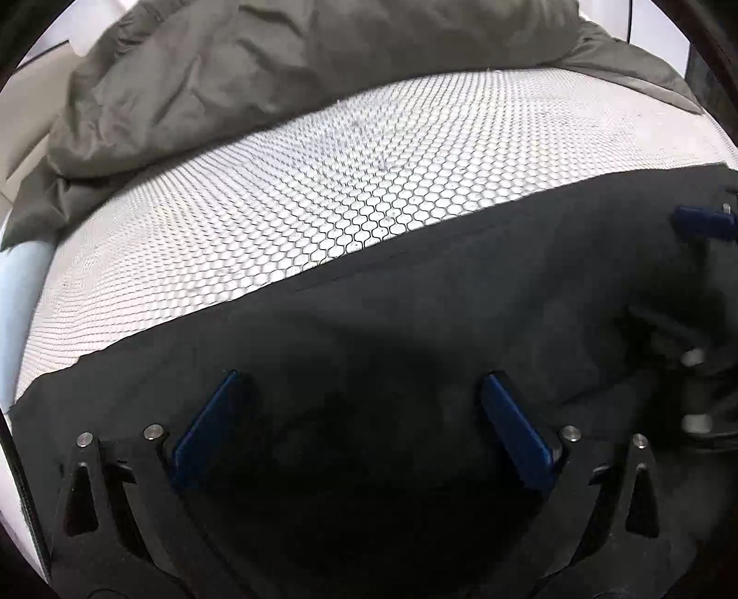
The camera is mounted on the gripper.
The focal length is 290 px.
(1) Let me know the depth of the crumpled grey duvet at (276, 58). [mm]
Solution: 224 millimeters or so.
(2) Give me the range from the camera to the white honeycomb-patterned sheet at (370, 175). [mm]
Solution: 206 millimeters, roughly.
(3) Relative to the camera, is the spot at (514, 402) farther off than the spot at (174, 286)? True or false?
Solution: false
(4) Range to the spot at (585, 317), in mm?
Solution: 118 millimeters.
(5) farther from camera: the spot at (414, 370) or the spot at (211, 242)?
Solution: The spot at (211, 242) is further.
